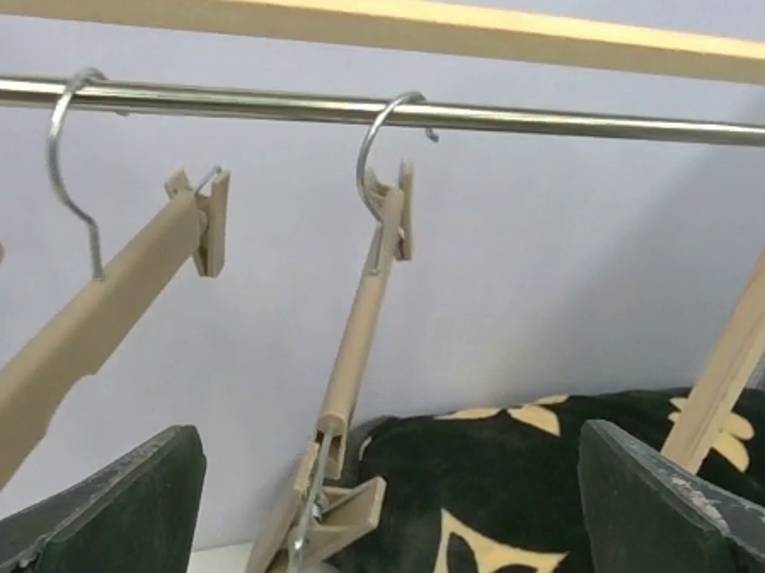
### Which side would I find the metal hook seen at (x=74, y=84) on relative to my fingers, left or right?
Left.

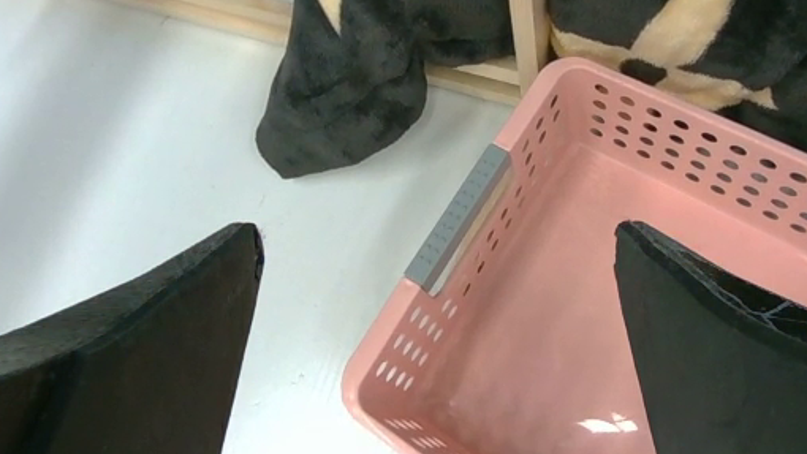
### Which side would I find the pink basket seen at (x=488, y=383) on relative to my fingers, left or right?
Right.

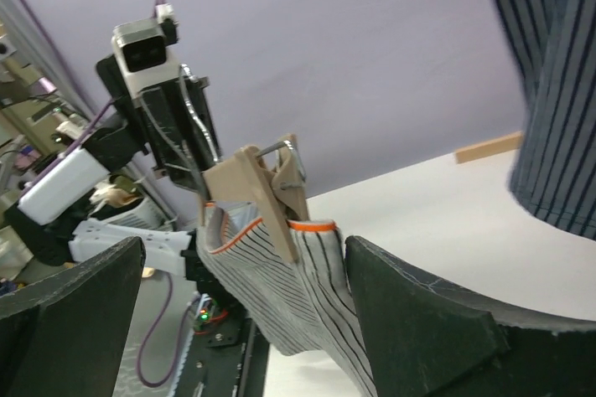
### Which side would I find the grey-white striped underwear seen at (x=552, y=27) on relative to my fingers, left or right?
Right.

